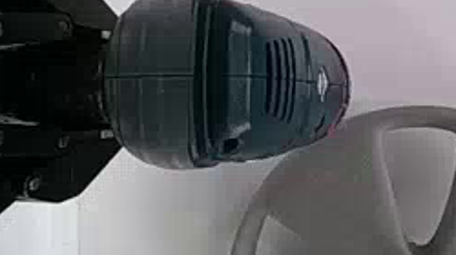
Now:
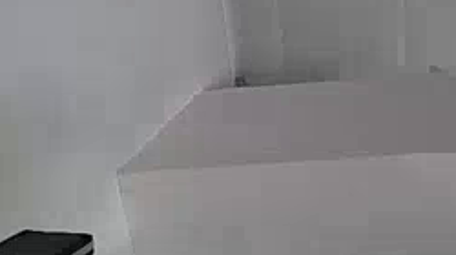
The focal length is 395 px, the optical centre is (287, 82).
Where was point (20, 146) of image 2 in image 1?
out of view
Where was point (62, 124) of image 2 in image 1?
out of view
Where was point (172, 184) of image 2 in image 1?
out of view
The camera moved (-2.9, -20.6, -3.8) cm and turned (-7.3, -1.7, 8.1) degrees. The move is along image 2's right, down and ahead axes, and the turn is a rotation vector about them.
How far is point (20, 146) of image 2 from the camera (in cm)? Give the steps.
Same point in image 1: out of view, so can't triangulate
Estimated depth ≈ 25.8 cm
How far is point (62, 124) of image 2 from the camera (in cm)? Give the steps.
Same point in image 1: out of view, so can't triangulate
Estimated depth ≈ 30.1 cm
